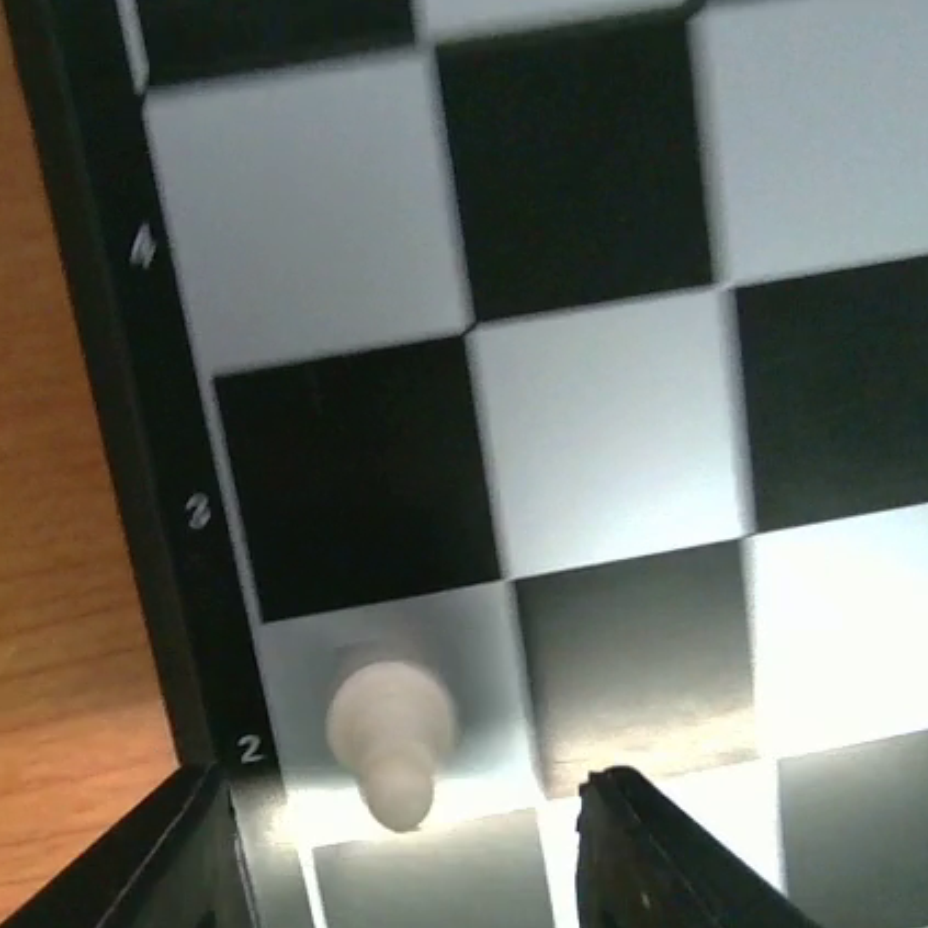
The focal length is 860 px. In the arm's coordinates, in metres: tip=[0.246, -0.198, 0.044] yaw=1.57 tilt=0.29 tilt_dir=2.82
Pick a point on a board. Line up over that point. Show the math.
Board: at (635, 330)
Spot straight below the gripper: (408, 823)
Offset right in the picture: about 0.029 m
Offset up in the picture: about 0.054 m
Picture right, in the arm's axes = (cos(yaw), sin(yaw)) = (cos(1.57), sin(1.57)) = (0.001, 1.000)
Picture up, in the arm's axes = (-sin(yaw), cos(yaw)) = (-1.000, 0.001)
Move = offset right * picture right + offset up * picture up = 0.029 * (0.001, 1.000) + 0.054 * (-1.000, 0.001) = (-0.054, 0.029) m
Goal = tip + move = (0.246, -0.198) + (-0.054, 0.029) = (0.192, -0.169) m
Length of the move = sqrt((-0.054)^2 + 0.029^2) = 0.061 m
Lined up before moving (within 0.02 m)? 0.061 >= 0.02, so no
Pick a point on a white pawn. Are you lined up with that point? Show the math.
White pawn: at (391, 716)
Spot straight below the gripper: (408, 823)
Offset right in the picture: about -0.001 m
Offset up in the picture: about 0.008 m
Picture right, in the arm's axes = (cos(yaw), sin(yaw)) = (cos(1.57), sin(1.57)) = (0.001, 1.000)
Picture up, in the arm's axes = (-sin(yaw), cos(yaw)) = (-1.000, 0.001)
Move = offset right * picture right + offset up * picture up = -0.001 * (0.001, 1.000) + 0.008 * (-1.000, 0.001) = (-0.008, -0.001) m
Goal = tip + move = (0.246, -0.198) + (-0.008, -0.001) = (0.238, -0.199) m
Length of the move = sqrt((-0.008)^2 + (-0.001)^2) = 0.008 m
Lined up (within 0.02 m)? 0.008 < 0.02, so yes
